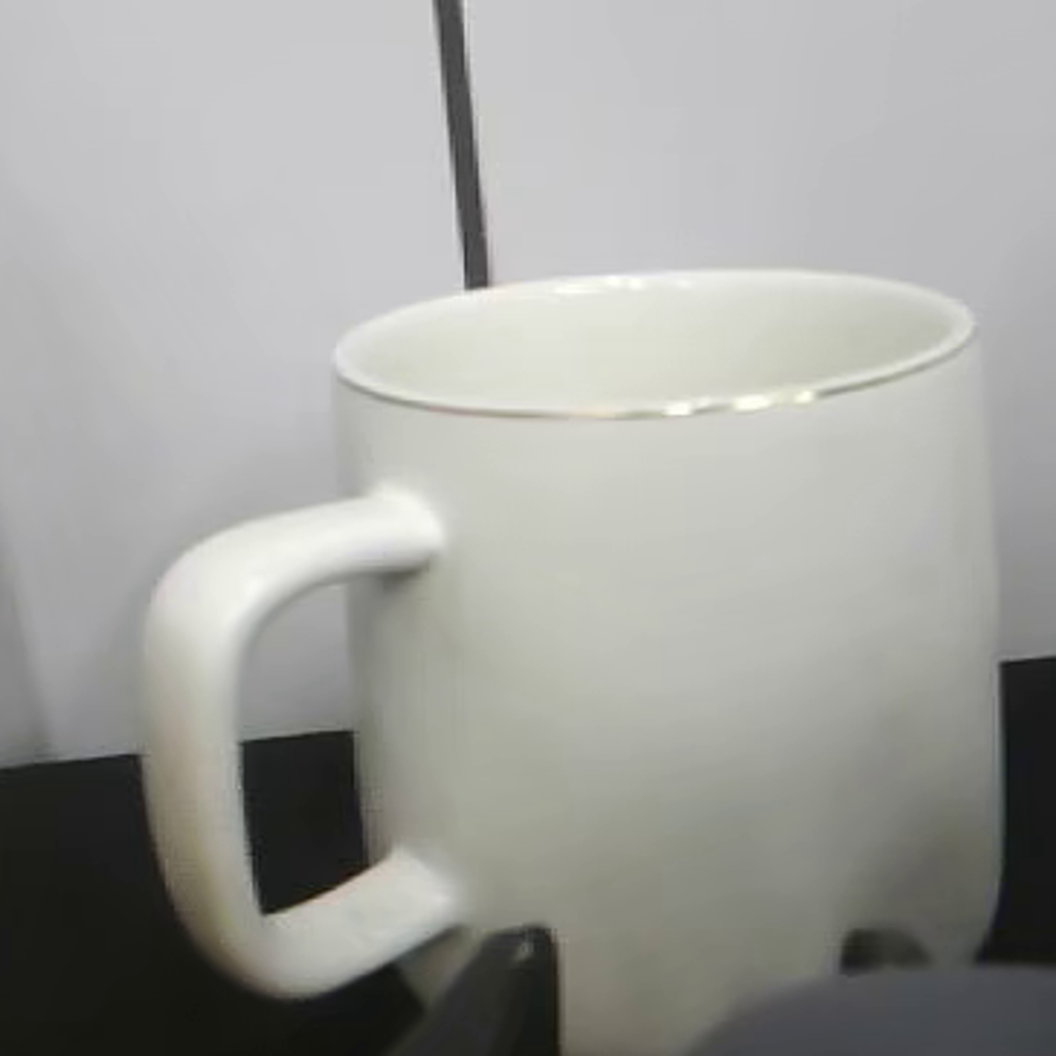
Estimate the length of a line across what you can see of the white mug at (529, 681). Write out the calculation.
Actual size ≈ 10.3 cm
Edges: (146, 692), (993, 669)
Size in the image = √((993 − 146)² + (692 − 669)²) = 847 px
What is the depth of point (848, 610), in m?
0.161
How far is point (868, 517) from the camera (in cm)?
16.0
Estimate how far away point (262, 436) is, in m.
0.255
